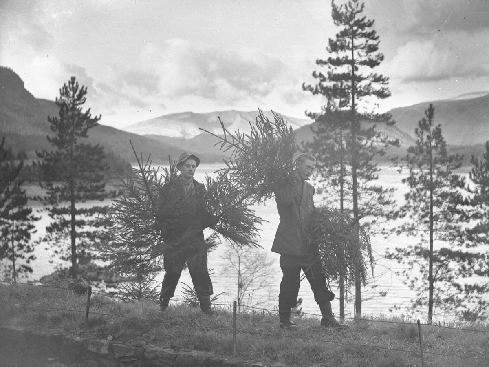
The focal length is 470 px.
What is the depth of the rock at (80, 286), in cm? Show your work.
Opposite edges: (68, 286), (90, 286)
Physical size ~ 32.7 cm
Apparent size = 90 - 68 = 22 px
Depth = focal length * physical size / apparent size = 470 * 32.7 / 22 = 698.6 cm
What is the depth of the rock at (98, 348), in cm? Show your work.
Opposite edges: (87, 346), (108, 347)
Physical size ~ 23.7 cm
Apparent size = sqrt((108 - 87)**2 + (347 - 346)**2) = 21 px
Depth = focal length * physical size / apparent size = 470 * 23.7 / 21 = 530.4 cm
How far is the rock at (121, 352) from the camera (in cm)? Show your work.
Opposite edges: (111, 351), (134, 351)
Physical size ~ 24.8 cm
Apparent size = 134 - 111 = 23 px
Depth = focal length * physical size / apparent size = 470 * 24.8 / 23 = 506.8 cm
